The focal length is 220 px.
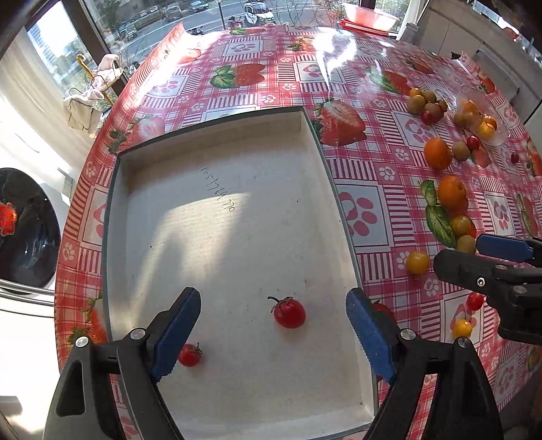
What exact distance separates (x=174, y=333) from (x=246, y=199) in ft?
0.455

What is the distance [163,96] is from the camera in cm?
27.4

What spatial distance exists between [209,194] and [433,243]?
9.06 inches

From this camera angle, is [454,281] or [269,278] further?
[269,278]

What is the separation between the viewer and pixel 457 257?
0.086 m

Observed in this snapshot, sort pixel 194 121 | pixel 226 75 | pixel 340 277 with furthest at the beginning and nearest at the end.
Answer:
pixel 226 75
pixel 194 121
pixel 340 277

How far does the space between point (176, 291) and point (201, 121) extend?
20.5 cm

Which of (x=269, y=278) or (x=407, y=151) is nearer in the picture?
(x=269, y=278)

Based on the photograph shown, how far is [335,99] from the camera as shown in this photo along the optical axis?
0.808 feet

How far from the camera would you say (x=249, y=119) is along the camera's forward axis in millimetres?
197

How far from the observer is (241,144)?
219 millimetres

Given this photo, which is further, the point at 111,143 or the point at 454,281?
the point at 111,143

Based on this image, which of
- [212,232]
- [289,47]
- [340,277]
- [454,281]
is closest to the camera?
[454,281]

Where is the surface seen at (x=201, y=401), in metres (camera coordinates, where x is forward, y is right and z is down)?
(0.133, -0.062, 0.159)

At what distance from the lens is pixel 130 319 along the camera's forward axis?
16.0 centimetres

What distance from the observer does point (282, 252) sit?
176mm

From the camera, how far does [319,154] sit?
17.4 centimetres

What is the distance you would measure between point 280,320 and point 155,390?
0.112 metres

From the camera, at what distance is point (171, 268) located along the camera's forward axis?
177 mm

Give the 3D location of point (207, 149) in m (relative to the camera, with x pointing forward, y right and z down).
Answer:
(0.220, -0.069, -0.077)

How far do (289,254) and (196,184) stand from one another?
0.375 ft

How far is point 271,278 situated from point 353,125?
7.79 inches

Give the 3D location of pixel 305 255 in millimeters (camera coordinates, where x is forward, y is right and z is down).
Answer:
(175, 28, 29)
